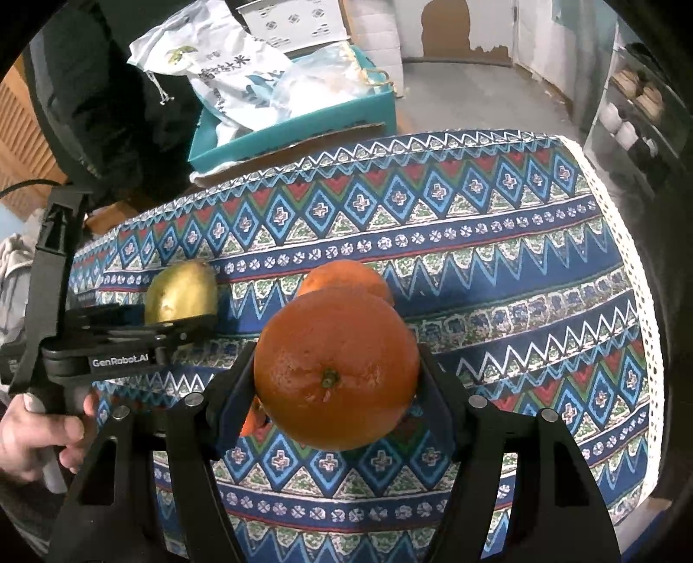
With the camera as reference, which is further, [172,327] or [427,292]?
[427,292]

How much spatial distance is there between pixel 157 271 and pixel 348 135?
1.122 ft

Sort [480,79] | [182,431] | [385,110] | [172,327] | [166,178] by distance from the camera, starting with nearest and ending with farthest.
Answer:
1. [182,431]
2. [172,327]
3. [385,110]
4. [166,178]
5. [480,79]

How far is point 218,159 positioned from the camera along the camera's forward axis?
14.87 inches

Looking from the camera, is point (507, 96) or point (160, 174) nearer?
point (160, 174)

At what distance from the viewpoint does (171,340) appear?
144mm

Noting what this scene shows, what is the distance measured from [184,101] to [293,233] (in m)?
0.46

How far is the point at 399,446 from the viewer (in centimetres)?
15.3

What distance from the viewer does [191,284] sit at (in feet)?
0.62

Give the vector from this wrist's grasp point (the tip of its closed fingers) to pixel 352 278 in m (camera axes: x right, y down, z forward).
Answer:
(0.009, -0.038, 0.029)

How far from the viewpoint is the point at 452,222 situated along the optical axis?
20.9cm

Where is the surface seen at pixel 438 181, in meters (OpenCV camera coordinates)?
(0.094, -0.090, 0.219)

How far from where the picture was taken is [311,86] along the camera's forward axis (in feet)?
1.17

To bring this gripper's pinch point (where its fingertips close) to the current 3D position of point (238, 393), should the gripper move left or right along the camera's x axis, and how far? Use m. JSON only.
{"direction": "left", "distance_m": 0.035}

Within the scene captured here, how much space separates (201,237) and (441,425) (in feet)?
0.89

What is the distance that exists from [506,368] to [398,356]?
4.99 inches

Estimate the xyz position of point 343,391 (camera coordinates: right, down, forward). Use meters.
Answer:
(0.002, 0.035, 0.079)

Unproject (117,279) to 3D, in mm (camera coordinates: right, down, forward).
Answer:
(-272, -1, 251)

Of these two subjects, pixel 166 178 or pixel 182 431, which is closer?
pixel 182 431

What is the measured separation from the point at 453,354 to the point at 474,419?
11.4 centimetres

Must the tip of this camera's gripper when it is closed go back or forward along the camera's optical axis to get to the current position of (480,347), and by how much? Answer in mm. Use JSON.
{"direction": "forward", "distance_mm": 38}

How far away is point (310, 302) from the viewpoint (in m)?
0.10

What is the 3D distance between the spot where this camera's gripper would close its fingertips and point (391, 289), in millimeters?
91

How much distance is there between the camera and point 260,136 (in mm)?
359

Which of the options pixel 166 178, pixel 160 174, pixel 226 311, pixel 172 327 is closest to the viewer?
pixel 172 327

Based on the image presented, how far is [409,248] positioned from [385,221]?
3.3cm

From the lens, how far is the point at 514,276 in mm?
178
